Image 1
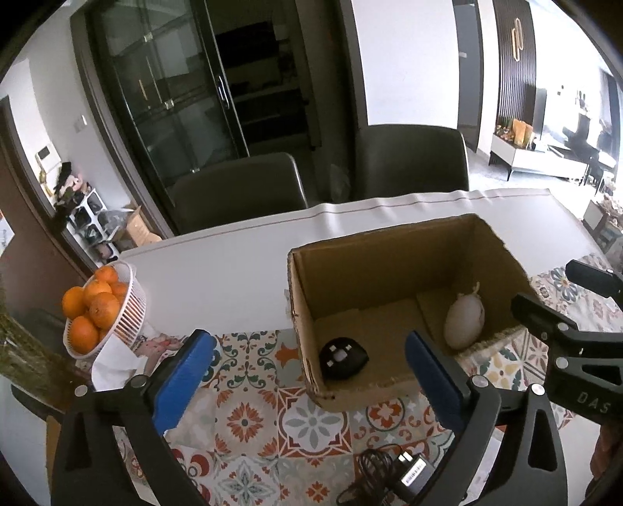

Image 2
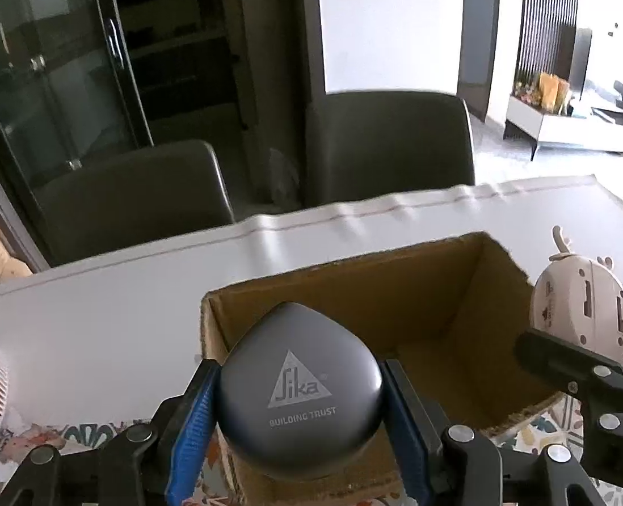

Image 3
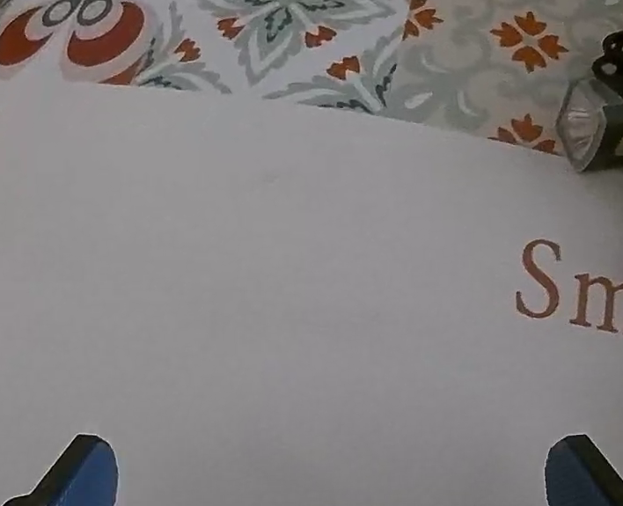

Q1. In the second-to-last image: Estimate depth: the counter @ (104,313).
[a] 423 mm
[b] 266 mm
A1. [a] 423 mm

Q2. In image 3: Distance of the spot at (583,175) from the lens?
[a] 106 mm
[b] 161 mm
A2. [b] 161 mm

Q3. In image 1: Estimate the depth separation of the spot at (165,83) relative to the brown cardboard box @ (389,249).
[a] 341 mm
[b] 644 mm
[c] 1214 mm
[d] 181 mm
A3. [b] 644 mm

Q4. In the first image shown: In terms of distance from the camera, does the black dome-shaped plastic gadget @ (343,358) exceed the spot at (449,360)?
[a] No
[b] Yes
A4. [b] Yes

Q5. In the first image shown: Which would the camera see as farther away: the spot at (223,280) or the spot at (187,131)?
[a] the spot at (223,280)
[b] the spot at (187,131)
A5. [b] the spot at (187,131)

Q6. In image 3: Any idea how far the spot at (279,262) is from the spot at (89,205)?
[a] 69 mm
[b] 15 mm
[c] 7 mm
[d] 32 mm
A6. [a] 69 mm

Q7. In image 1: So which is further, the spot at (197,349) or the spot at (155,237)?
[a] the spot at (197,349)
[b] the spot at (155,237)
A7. [b] the spot at (155,237)

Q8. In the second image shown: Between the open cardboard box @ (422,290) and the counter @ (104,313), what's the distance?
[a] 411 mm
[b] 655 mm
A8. [a] 411 mm

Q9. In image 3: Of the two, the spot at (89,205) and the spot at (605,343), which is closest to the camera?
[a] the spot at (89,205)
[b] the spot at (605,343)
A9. [b] the spot at (605,343)

